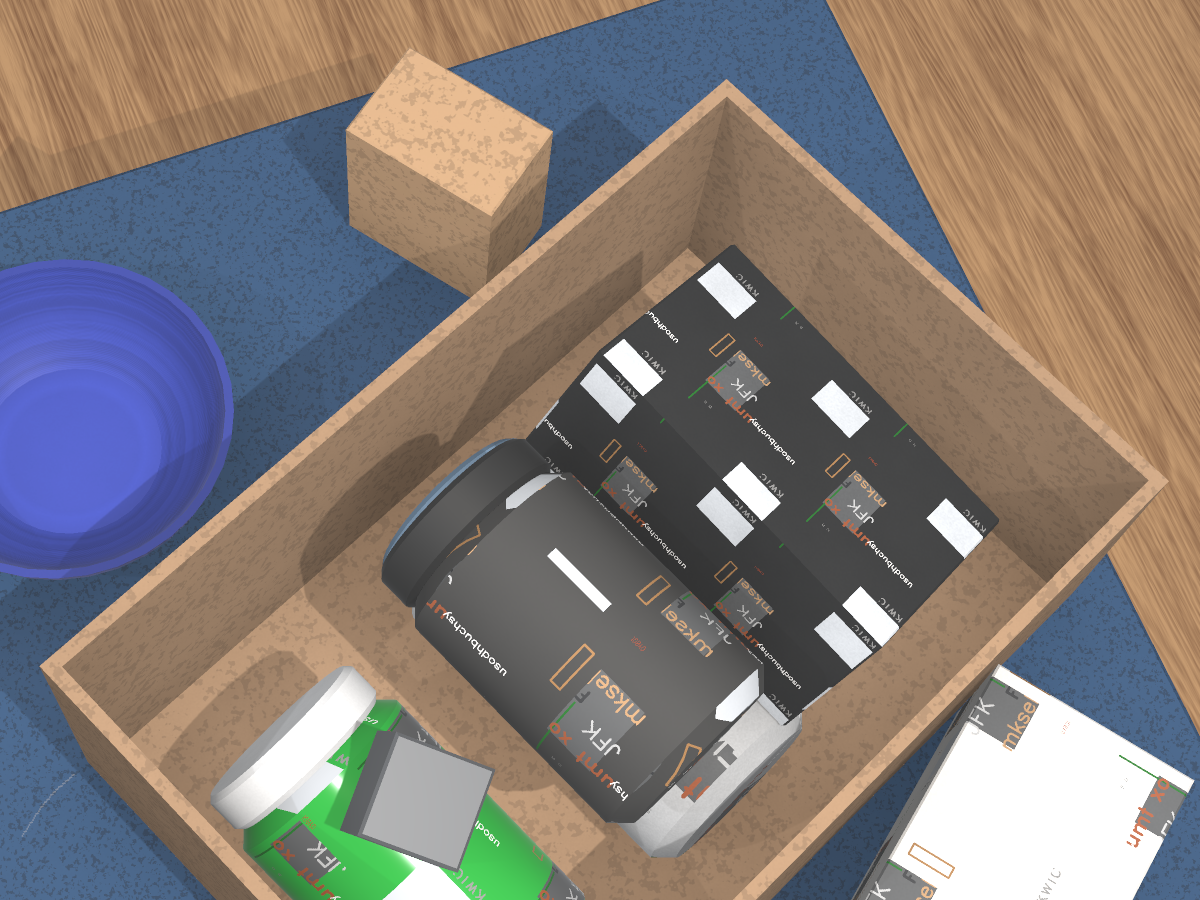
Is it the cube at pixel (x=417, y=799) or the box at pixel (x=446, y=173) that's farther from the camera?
box
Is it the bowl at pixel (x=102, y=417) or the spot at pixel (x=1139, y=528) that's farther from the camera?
spot at pixel (x=1139, y=528)
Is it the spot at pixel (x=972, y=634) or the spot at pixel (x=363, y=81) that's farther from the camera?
spot at pixel (x=363, y=81)
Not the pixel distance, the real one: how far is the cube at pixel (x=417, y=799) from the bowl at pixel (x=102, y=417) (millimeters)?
235
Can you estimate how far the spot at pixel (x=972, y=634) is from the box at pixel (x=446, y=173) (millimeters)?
253
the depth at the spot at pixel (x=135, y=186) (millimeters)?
911
